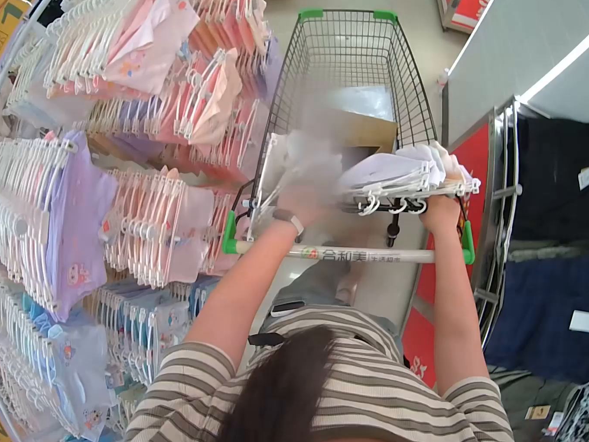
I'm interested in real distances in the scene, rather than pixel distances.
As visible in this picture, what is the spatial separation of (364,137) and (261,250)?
751 mm

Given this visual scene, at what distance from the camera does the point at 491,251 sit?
0.615 metres

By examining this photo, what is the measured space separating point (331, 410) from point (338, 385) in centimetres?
3.3

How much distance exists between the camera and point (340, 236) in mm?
1745

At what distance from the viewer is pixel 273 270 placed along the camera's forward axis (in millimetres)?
454

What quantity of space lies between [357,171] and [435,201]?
0.235 m

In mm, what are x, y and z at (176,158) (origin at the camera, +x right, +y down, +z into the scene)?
(-490, -253, 1006)

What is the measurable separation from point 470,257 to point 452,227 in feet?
0.251

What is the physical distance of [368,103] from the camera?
3.264 ft

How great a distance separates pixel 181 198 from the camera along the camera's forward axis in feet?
2.032

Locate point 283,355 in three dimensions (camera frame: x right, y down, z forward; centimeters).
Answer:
(-1.2, 13.2, 23.9)

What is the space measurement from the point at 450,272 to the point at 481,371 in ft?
0.644

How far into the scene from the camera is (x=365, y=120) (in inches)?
39.44

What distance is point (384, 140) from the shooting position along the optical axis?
0.995 metres

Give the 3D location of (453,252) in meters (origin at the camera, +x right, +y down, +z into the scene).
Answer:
(0.297, 0.062, 0.434)

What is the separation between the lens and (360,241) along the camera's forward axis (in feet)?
5.591

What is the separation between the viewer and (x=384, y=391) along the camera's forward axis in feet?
0.732
